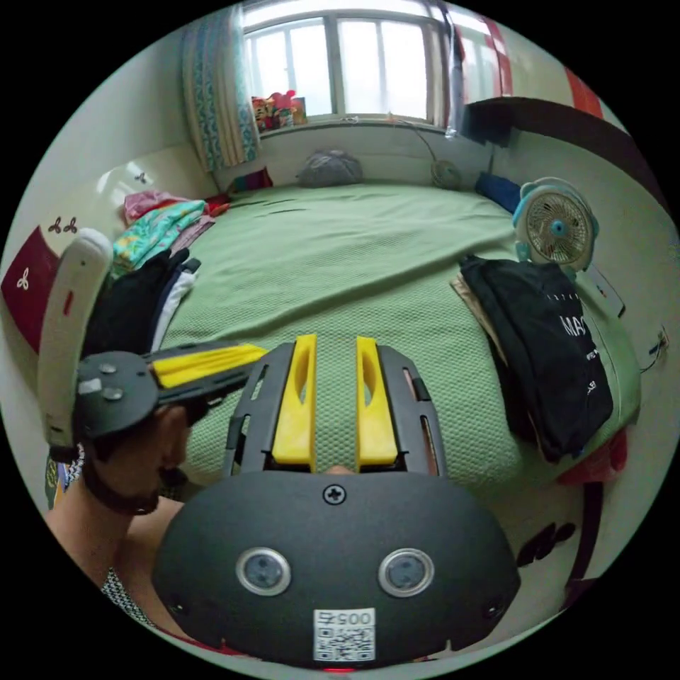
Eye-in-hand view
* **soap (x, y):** Not in this picture
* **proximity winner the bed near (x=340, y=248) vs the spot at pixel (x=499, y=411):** spot at pixel (x=499, y=411)
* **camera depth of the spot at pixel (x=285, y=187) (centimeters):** 106.6
